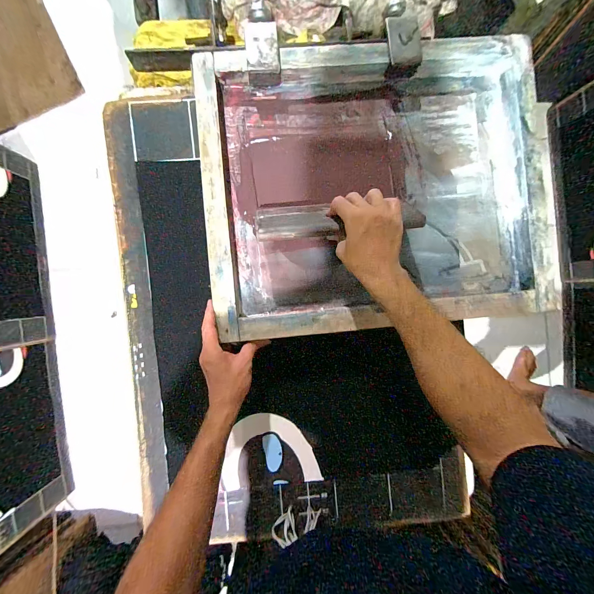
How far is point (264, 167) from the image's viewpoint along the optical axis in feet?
1.536

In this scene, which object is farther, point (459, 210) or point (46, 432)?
point (46, 432)

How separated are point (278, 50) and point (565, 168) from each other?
62.32 inches

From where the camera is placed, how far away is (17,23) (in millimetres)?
1219

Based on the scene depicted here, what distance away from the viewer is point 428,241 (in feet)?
1.554

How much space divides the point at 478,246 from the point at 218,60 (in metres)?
0.543

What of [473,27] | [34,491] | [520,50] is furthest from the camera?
[34,491]

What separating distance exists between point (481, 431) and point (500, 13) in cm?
109.9

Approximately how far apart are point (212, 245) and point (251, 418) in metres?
0.318

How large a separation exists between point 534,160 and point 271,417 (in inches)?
25.08

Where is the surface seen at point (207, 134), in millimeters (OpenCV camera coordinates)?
(-144, -261, 430)

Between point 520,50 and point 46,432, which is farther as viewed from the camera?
point 46,432

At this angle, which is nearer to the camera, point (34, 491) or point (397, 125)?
point (397, 125)

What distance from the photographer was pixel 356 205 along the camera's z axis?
0.351 m

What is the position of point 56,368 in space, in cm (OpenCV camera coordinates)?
(-113.1, 33.7, 126.1)

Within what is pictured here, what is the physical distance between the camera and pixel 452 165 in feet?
1.587

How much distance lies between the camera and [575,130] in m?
1.193

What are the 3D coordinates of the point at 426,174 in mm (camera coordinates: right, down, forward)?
(234, -222, 484)

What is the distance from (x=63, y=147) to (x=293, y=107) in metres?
1.458

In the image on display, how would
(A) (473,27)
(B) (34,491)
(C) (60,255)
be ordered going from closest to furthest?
(A) (473,27)
(B) (34,491)
(C) (60,255)

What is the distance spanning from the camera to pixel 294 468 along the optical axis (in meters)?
0.492

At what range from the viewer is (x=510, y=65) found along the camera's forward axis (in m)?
0.461

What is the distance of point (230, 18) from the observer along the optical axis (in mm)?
481
